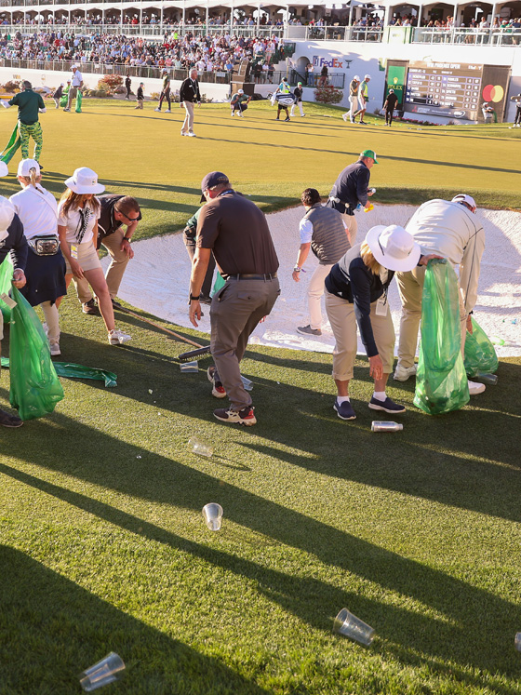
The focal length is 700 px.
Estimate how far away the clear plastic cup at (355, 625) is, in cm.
387.0
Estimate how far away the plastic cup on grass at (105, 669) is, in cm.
350.8
